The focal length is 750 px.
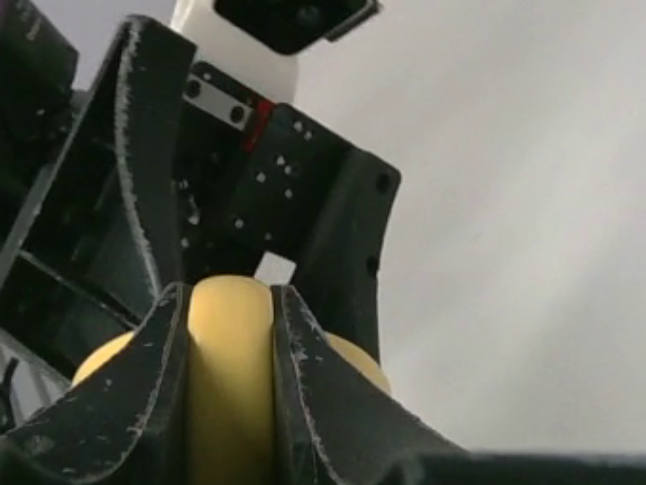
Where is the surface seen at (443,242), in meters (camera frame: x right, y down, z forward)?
(0.078, 0.000, 0.496)

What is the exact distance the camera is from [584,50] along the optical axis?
0.529m

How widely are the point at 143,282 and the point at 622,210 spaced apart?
33.2cm

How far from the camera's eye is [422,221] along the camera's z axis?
517mm

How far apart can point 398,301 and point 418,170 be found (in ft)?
0.360

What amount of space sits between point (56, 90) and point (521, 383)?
0.926 ft

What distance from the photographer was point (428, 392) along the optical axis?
1.441ft

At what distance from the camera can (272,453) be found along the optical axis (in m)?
0.102

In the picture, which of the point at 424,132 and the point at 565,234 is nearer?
the point at 565,234

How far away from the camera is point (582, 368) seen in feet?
1.311

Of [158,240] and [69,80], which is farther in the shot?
[69,80]

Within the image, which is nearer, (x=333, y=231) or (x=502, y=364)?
(x=333, y=231)

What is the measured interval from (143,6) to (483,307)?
0.468 meters

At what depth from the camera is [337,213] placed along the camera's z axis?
269 mm

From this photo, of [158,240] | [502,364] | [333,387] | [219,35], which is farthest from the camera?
[502,364]

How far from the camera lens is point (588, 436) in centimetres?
37.8

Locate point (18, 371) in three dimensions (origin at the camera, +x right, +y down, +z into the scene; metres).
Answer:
(-0.283, 0.120, 0.674)

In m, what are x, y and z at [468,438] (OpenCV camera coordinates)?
(0.077, 0.104, 0.411)

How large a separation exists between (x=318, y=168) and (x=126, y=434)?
0.201 m

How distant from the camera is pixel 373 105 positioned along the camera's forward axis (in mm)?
621

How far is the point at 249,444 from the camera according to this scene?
103 millimetres

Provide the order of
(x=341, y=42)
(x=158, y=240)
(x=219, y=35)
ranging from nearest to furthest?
(x=158, y=240), (x=219, y=35), (x=341, y=42)

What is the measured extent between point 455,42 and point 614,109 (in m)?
0.166
